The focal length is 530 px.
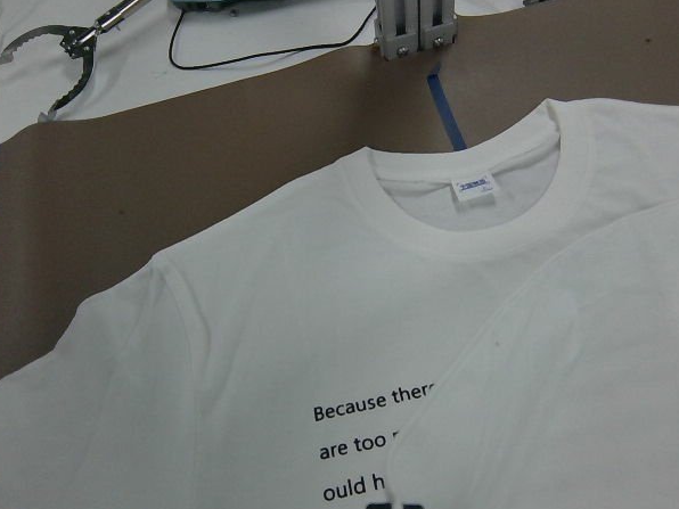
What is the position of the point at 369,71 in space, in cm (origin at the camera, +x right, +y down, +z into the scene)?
(2.7, -16.3, 46.6)

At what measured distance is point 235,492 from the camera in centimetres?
31.3

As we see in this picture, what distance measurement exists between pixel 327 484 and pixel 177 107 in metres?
0.348

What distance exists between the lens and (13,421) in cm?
35.6

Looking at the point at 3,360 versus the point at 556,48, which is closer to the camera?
the point at 3,360

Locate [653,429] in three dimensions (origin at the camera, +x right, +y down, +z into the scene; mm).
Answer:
(178, 99, 294)

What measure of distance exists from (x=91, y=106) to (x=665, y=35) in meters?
0.622

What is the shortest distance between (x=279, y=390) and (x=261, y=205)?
0.479ft

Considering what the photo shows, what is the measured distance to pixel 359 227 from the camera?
0.389 meters

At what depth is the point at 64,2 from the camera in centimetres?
77.0

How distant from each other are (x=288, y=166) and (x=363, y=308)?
0.141m

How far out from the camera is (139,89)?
657 mm

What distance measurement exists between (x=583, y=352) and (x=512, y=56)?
0.873 feet

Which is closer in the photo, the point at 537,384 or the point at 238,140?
the point at 537,384

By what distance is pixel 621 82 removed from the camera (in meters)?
0.423

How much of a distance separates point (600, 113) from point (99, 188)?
16.22 inches

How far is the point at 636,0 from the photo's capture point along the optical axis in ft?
1.525

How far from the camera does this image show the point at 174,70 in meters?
0.666

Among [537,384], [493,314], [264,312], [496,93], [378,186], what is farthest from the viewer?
[496,93]

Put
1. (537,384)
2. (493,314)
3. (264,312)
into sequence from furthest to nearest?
(264,312) → (493,314) → (537,384)

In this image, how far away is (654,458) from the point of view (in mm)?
287

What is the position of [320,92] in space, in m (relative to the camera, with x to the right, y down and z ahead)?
(-0.016, -0.142, 0.463)

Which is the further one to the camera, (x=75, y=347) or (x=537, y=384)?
(x=75, y=347)
